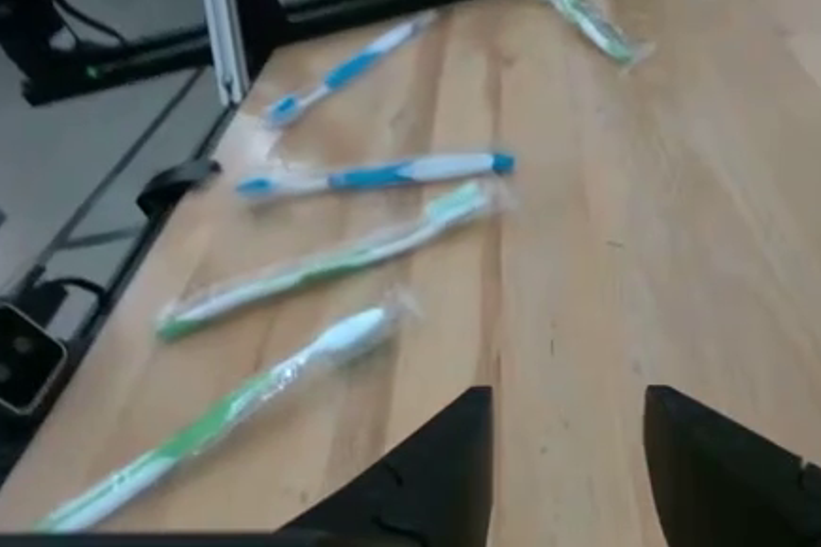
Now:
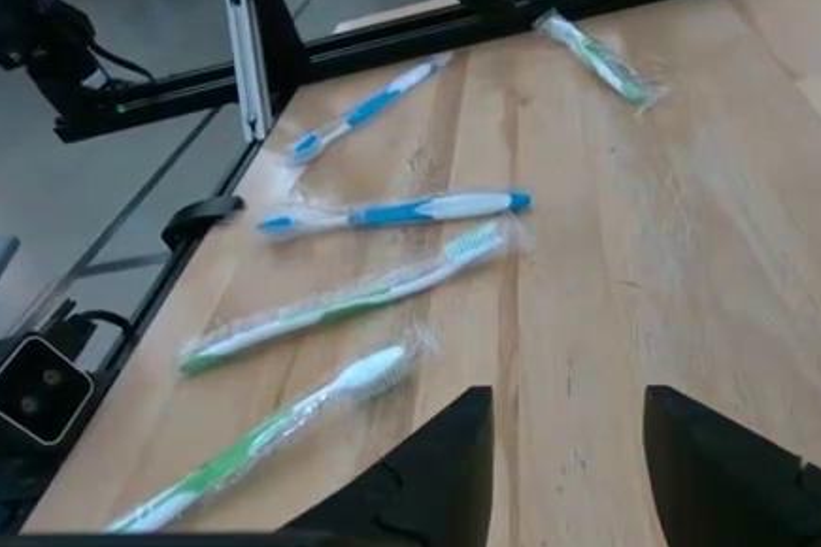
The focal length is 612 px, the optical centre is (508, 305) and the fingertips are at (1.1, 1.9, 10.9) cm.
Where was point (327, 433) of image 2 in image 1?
[307, 396]
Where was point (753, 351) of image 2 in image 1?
[738, 311]
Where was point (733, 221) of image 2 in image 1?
[719, 181]
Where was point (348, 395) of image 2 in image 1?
[328, 358]
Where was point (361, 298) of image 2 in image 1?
[341, 261]
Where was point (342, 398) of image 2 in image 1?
[322, 361]
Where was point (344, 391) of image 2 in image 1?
[324, 354]
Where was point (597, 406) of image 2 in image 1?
[581, 367]
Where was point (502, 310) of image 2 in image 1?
[485, 271]
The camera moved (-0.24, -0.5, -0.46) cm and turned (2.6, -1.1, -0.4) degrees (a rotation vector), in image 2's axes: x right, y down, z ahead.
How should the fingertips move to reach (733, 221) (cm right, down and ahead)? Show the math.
Same point in image 1: (719, 181)
Lens distortion: small
Corrected for the turn = (719, 181) rotated by (-2.6, 1.1, 0.4) degrees = (731, 210)
Disparity in y = 210 - 221 = -11 px
Pixels from centre = 210 - 305 = -95 px
Depth = (focal length · move down - pixels from centre · move ahead) / disparity = (612 · (-0.5) - (-95) · (-0.46)) / (-11) = (-306 - 43.7) / (-11) = -349.7 / (-11) = 31.8 cm
Right of the camera = (x - centre x) · depth / focal length = (733 - 508) · 31.8 / 612 = 11.7 cm
Down from the camera = (y - centre y) · depth / focal length = (221 - 305) · 31.8 / 612 = -4.4 cm
Offset = (right, down, depth) - fingertips = (11.7, -4.4, 31.8) - (1.1, 1.9, 10.9) = (10.6, -6.3, 20.9) cm
Would closing now pinch that exact spot? no
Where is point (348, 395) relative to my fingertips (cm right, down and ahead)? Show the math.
Same point in image 1: (328, 358)
Lens distortion: small
Corrected for the turn = (328, 358) rotated by (-2.6, 1.1, 0.4) degrees = (339, 385)
Disparity in y = 385 - 395 = -10 px
Pixels from centre = 385 - 305 = 80 px
Depth = (focal length · move down - pixels from centre · move ahead) / disparity = (612 · (-0.5) - 80 · (-0.46)) / (-10) = (-306 - (-36.8)) / (-10) = -269.2 / (-10) = 26.9 cm
Right of the camera = (x - centre x) · depth / focal length = (348 - 508) · 26.9 / 612 = -7.0 cm
Down from the camera = (y - centre y) · depth / focal length = (395 - 305) · 26.9 / 612 = 4.0 cm
Offset = (right, down, depth) - fingertips = (-7.0, 4.0, 26.9) - (1.1, 1.9, 10.9) = (-8.1, 2.1, 16.0) cm
Would closing now pinch that exact spot? no
